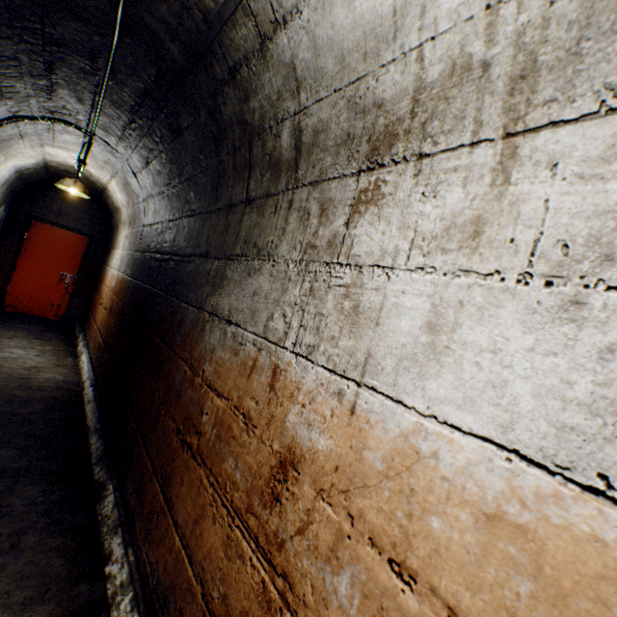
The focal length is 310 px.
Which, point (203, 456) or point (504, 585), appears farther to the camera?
point (203, 456)

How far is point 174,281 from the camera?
2.47m

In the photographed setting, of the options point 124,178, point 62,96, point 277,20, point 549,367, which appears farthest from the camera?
point 124,178

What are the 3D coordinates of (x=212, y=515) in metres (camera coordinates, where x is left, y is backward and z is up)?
(0.39, -1.26, -0.85)

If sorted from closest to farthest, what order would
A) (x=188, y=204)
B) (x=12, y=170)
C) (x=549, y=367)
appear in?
(x=549, y=367)
(x=188, y=204)
(x=12, y=170)

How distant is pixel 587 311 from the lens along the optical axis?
55 centimetres

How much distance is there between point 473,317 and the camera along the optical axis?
27.1 inches

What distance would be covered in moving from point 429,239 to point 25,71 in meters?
3.40

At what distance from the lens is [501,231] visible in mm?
688

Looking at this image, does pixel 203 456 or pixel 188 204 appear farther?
pixel 188 204

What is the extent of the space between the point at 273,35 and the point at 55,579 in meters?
2.91

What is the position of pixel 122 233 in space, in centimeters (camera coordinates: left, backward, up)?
(324, -538, 130)

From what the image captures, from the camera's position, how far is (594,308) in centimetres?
54

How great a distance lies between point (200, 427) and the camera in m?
1.53

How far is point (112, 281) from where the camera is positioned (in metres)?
5.08

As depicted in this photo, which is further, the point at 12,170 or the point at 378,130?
the point at 12,170

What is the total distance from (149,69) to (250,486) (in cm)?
258

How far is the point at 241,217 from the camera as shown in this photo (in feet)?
5.77

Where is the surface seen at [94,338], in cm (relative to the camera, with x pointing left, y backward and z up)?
(342, -494, -49)

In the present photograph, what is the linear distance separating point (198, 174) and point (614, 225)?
246cm

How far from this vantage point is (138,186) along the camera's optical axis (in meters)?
3.96

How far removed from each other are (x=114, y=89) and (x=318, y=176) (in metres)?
2.39

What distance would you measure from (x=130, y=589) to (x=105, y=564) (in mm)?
312
